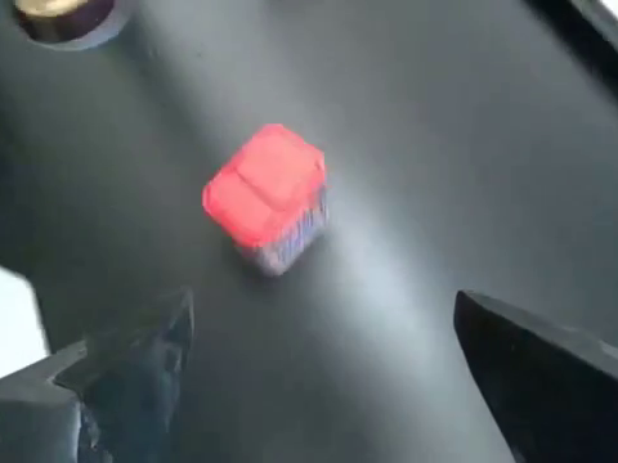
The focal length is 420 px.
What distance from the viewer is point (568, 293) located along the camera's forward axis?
290mm

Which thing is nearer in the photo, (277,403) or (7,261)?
(277,403)

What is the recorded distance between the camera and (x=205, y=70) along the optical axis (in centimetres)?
37.2

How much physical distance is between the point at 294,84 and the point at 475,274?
0.696ft

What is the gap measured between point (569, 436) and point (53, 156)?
401 mm

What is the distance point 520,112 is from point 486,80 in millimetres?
39

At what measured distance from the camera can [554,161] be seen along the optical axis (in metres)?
0.322

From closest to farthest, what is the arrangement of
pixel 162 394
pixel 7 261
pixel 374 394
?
pixel 162 394, pixel 374 394, pixel 7 261

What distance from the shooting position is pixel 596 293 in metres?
0.289

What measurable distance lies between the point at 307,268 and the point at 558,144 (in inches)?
8.38

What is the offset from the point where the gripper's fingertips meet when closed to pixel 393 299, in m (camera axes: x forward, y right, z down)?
(0.187, 0.053, 0.028)

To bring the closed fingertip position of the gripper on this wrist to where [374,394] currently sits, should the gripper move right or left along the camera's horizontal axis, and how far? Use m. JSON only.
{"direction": "right", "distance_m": 0.037}

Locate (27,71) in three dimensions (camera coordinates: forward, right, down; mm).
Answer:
(387, -271, -154)

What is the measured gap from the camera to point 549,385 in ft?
0.252

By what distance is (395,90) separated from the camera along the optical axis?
351 mm

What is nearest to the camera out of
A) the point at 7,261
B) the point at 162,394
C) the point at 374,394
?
the point at 162,394

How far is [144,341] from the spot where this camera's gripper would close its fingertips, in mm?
49

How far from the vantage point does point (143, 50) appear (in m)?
0.384

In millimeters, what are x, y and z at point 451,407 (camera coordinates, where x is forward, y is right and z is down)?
(272, 91, 113)

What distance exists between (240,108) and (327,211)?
121 mm

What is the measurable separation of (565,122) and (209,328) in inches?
12.30

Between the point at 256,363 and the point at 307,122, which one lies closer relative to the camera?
the point at 256,363

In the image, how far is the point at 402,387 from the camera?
0.278m

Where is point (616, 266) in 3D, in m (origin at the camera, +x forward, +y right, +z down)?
(0.294, 0.209, 0.024)

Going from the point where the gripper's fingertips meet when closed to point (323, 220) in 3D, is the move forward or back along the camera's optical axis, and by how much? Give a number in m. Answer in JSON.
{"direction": "forward", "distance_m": 0.193}

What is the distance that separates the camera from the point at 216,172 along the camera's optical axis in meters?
0.337

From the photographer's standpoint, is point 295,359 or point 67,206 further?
point 67,206
